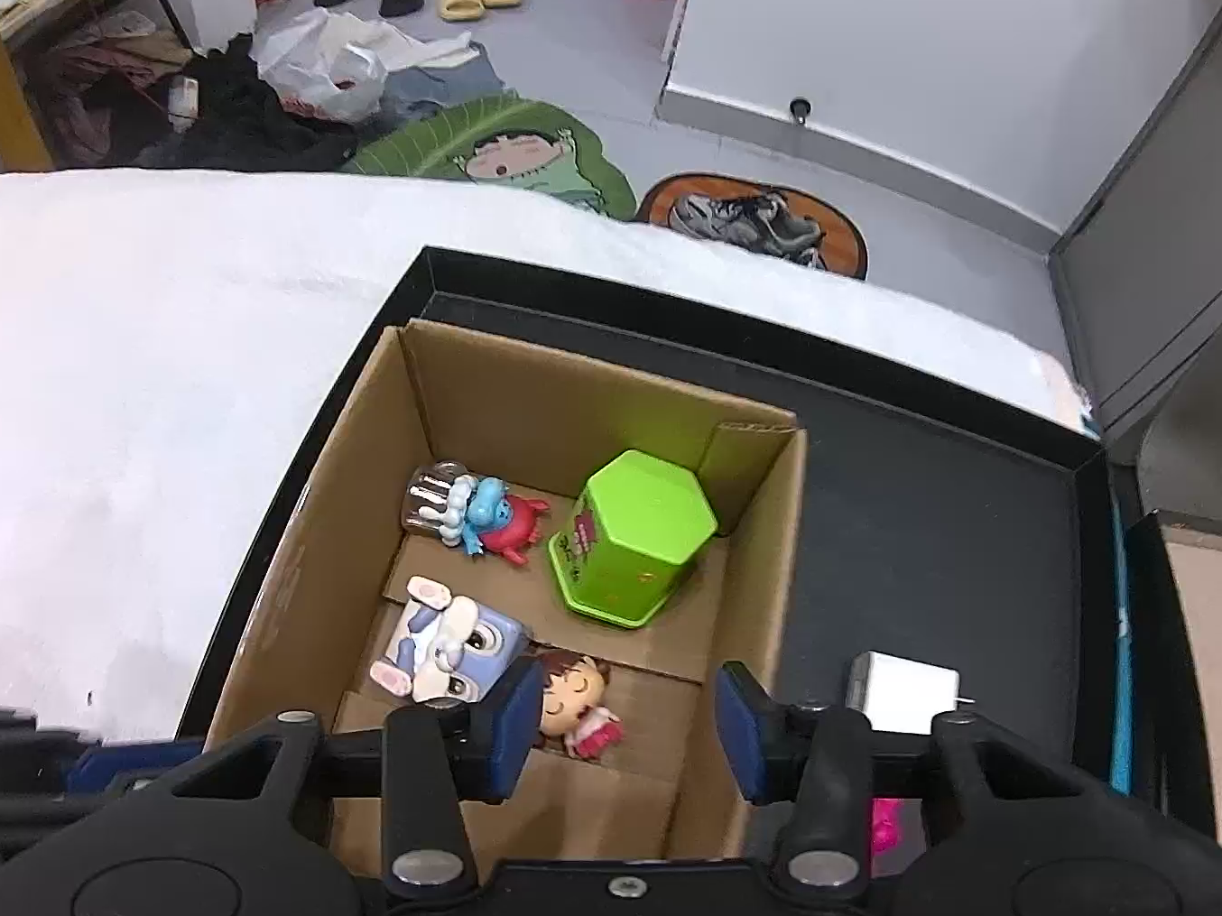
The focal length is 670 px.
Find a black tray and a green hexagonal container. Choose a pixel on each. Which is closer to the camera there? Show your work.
Black tray: pixel (923, 513), depth ≈ 33.6 cm
Green hexagonal container: pixel (630, 536), depth ≈ 24.1 cm
Depths: 24.1 < 33.6
Closer to the camera: green hexagonal container
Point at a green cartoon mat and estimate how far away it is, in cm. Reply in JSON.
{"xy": [509, 152], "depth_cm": 109.7}
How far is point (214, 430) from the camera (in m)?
0.31
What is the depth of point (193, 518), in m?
0.29
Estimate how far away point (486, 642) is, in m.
0.24
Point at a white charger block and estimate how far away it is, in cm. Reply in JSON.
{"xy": [905, 694], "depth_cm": 27.5}
